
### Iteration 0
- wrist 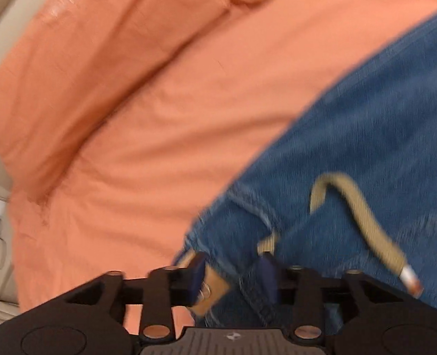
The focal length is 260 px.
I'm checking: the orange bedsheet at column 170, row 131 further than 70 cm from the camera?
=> no
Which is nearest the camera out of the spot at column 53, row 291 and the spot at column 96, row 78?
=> the spot at column 53, row 291
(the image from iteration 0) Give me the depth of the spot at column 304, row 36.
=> 32.0 cm

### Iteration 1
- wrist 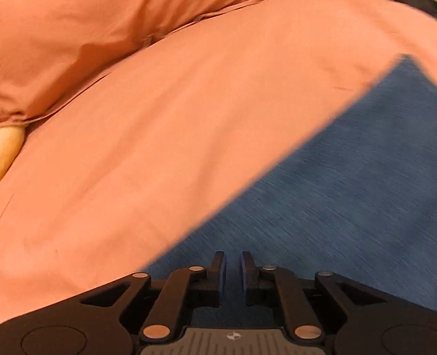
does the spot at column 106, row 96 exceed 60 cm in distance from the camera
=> no
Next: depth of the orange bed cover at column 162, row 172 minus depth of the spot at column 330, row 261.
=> 8.6 cm
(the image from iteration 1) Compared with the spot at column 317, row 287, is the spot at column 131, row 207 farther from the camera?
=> yes
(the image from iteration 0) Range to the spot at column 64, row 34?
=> 39.0 cm

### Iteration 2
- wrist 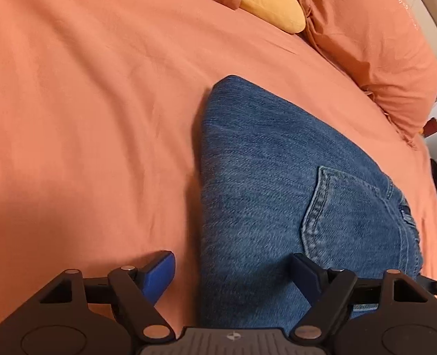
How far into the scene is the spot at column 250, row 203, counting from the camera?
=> 15.7 cm
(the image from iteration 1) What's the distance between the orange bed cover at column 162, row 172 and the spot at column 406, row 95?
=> 24.5 cm
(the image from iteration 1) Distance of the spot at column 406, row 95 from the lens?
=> 19.1 cm
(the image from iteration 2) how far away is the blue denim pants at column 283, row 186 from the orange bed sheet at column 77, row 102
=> 15.7 cm
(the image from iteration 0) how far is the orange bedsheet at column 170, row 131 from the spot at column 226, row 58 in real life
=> 15.0 cm
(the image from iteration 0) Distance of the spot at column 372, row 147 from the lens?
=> 17.4 cm
